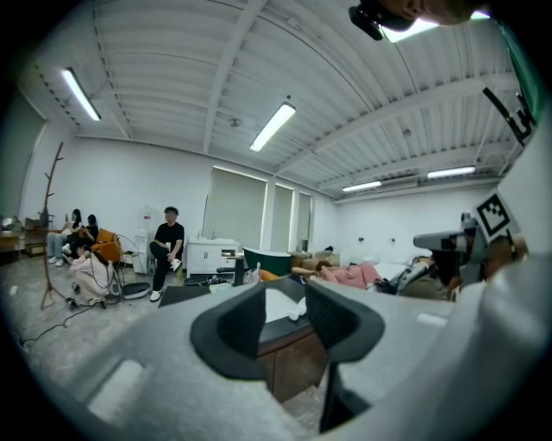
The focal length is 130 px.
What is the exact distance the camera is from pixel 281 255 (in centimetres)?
302.8

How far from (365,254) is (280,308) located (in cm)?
460.6

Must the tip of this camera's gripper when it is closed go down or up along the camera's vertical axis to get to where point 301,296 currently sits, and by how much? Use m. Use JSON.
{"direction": "down", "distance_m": 0.390}

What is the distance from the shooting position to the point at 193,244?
2.036 meters

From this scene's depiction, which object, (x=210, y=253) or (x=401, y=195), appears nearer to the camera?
(x=210, y=253)

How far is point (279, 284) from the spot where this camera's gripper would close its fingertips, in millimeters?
793

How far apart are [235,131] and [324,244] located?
447.0 cm

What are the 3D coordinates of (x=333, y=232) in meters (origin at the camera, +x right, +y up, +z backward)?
(2.082, -0.606, -5.147)

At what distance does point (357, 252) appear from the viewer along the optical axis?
4263mm

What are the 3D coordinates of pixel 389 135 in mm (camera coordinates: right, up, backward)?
(1843, 1436, -1644)

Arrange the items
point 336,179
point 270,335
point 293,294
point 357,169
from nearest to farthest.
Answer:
point 270,335
point 293,294
point 357,169
point 336,179

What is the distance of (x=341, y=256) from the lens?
3.958 meters

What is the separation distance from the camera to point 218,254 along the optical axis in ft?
7.497

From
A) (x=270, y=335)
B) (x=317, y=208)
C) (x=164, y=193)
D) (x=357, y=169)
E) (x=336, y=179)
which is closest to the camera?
(x=270, y=335)

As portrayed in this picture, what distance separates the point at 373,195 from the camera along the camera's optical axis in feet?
12.237

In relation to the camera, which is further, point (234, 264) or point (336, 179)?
point (336, 179)

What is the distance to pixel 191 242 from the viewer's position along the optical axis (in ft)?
6.605

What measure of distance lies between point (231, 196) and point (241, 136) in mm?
1419

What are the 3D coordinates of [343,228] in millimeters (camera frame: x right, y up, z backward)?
(2381, -407, -4817)

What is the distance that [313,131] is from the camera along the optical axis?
198.1cm

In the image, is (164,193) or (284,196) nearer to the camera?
(164,193)

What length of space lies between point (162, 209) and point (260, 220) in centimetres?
230.0

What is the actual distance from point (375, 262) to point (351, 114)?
12.667 ft

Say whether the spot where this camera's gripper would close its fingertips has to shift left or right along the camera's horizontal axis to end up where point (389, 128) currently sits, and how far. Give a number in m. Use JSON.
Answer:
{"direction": "right", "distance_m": 1.732}

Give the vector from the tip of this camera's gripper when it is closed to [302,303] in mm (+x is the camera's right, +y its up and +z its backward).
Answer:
(79, -328, -407)

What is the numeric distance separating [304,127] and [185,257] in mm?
3356

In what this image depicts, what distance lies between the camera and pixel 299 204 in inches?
167.52
